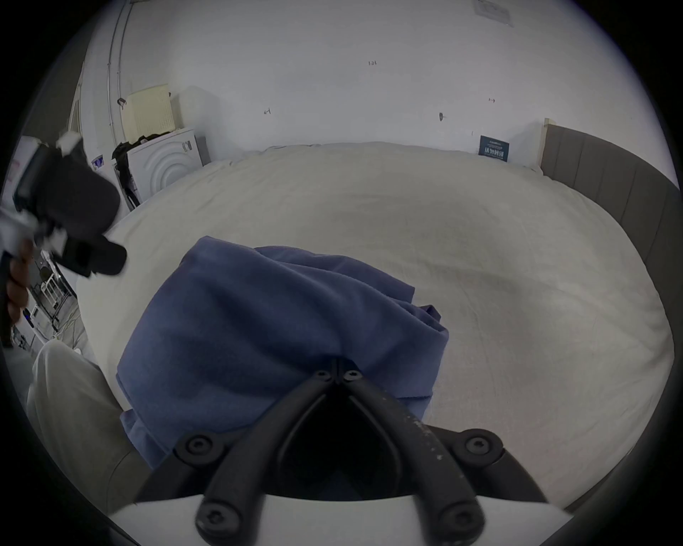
(1) Where along the depth axis is the spot at pixel (504, 309), counting from the camera in cm?
Solution: ~13.4 cm
(2) Does the camera see the spot at pixel (297, 288) at a greater distance than the spot at pixel (441, 213)? (Y/N)
Solution: N
(3) How much distance separates the camera from the spot at pixel (497, 240) in cm?
Solution: ~20.1 cm
(4) Tell me if the spot at pixel (342, 322) is nearer to the camera than 7 cm. (Y/N)
Solution: N
(5) I'm trying to figure out if the spot at pixel (211, 166) or the spot at pixel (369, 209) is closer to the camera. Which?
Solution: the spot at pixel (369, 209)
